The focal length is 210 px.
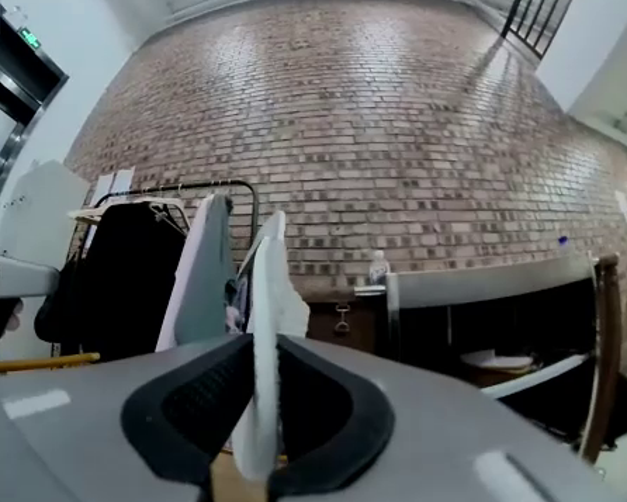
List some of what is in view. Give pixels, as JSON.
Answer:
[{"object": "slipper", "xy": [269, 290]}]

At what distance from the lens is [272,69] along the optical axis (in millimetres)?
1345

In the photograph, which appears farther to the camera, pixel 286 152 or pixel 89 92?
pixel 89 92

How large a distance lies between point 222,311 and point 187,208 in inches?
31.72

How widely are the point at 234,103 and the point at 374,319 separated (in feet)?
5.238

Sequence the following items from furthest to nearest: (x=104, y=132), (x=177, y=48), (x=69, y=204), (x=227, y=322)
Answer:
(x=177, y=48)
(x=104, y=132)
(x=69, y=204)
(x=227, y=322)

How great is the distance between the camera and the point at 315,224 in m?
1.013

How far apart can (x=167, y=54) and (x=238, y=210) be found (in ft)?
8.902

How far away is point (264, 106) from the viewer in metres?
1.223

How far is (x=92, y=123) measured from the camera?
1318 millimetres

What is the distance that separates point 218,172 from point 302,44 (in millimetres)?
1574

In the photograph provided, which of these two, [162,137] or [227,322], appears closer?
[227,322]

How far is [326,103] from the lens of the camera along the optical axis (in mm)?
1215

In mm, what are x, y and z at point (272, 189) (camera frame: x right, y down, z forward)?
(-211, -323, 1061)

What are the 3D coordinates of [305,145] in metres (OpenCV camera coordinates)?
(-0.028, -0.599, 1.127)

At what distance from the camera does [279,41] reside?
1487 mm

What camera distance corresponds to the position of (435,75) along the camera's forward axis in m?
1.307

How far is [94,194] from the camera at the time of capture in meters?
1.063
